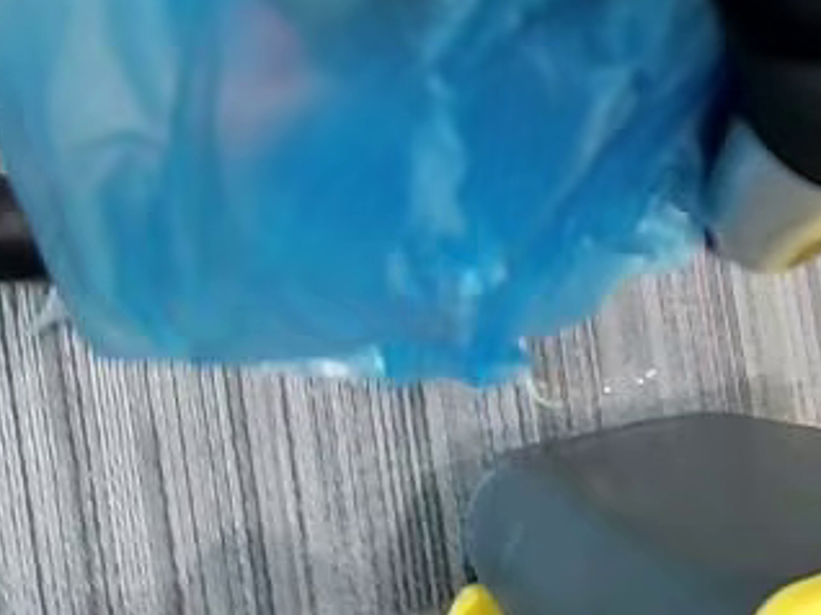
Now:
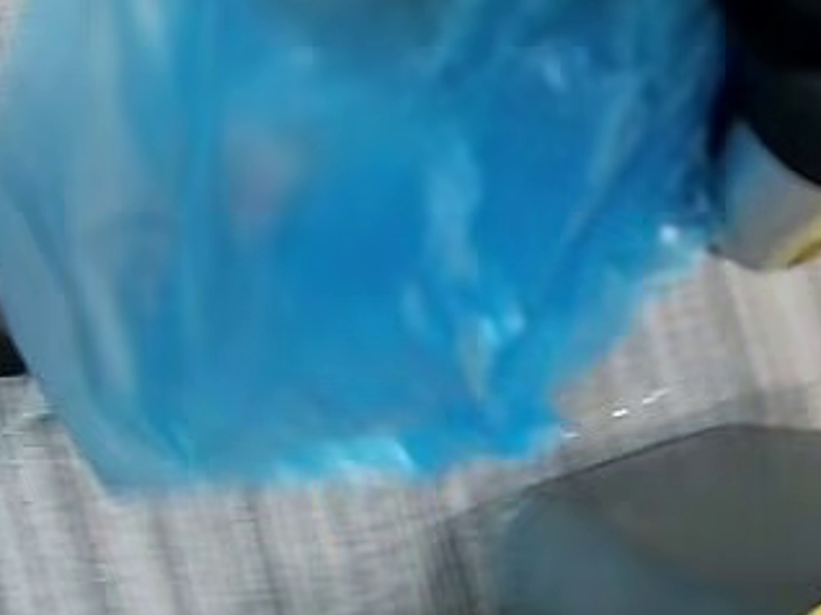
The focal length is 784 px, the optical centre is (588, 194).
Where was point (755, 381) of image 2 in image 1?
[743, 374]
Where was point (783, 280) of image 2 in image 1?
[779, 281]
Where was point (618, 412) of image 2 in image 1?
[607, 388]
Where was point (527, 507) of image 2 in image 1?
[505, 469]
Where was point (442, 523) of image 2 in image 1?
[422, 475]
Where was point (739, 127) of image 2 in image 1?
on the gripper
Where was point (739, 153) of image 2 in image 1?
on the gripper
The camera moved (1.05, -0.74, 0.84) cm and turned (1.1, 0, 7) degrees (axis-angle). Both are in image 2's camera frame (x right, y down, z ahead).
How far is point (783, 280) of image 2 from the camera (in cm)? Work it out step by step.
Match in image 1: (779, 281)
Lens distortion: small
With the camera's turn undone = (779, 281) rotated by (-1.1, 0, -7) degrees = (790, 272)
Disparity in y = 272 − 280 = -8 px, too small to triangulate
Depth ≈ 74.4 cm
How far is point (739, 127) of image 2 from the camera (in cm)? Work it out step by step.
Match in image 1: it moves with the camera, so can't triangulate
Depth ≈ 8.4 cm
